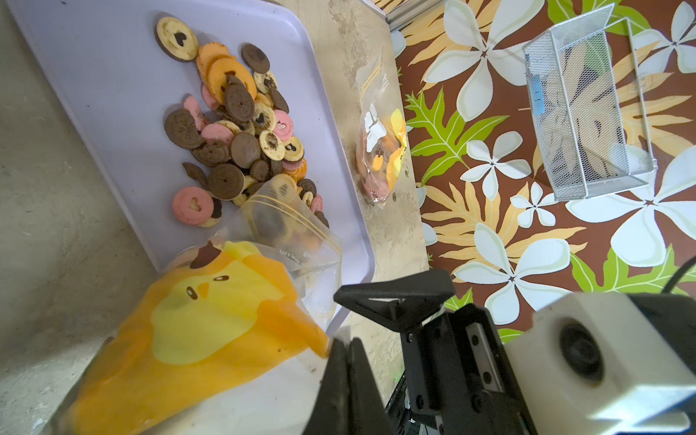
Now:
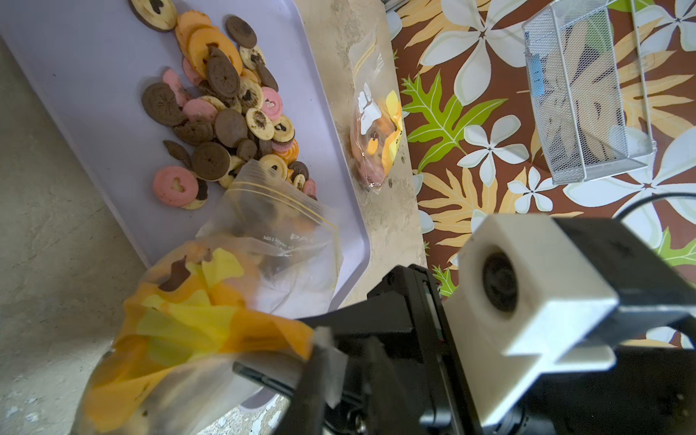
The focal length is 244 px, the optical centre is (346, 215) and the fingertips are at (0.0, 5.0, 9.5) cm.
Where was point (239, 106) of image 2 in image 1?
[253, 128]
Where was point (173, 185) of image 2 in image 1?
[191, 205]
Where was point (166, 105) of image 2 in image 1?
[186, 130]
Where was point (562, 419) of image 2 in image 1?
out of view
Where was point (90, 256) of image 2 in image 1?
[113, 273]
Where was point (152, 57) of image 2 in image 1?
[174, 85]
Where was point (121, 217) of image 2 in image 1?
[143, 236]
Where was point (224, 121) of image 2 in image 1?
[239, 144]
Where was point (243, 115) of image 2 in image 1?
[257, 137]
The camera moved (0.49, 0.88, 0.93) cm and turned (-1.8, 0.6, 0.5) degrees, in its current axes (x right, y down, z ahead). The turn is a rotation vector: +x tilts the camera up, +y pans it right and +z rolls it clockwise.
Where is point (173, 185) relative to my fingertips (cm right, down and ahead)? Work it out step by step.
In image 1: (191, 205)
Lens distortion: small
With the camera's turn undone = (191, 205) rotated by (1.8, -0.6, -0.5) degrees = (187, 199)
Parallax in x = 187 − 173 = 14 px
Pixels from centre = 187 − 346 = -159 px
Depth = (focal length × move right − pixels from centre × move ahead) ÷ parallax = (244 × 0.49 − (-159) × 0.93) ÷ 14 = (119.56 − (-147.87)) ÷ 14 = 267.43 ÷ 14 = 19.1 cm
Right of the camera ≈ -13.5 cm
Down from the camera ≈ -2.2 cm
From the fingertips = (right, down, depth) − fingertips = (-13.5, -2.2, 19.1) − (0.0, 5.0, 9.5) = (-13.5, -7.2, 9.6) cm
Between the fingers? no
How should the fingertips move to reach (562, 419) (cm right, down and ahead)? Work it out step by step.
In image 1: out of view, so can't triangulate
Estimated depth ≈ 12.1 cm
Right of the camera ≈ 10.8 cm
Down from the camera ≈ 9.5 cm
From the fingertips = (right, down, depth) − fingertips = (10.8, 9.5, 12.1) − (0.0, 5.0, 9.5) = (10.8, 4.5, 2.6) cm
Between the fingers? no
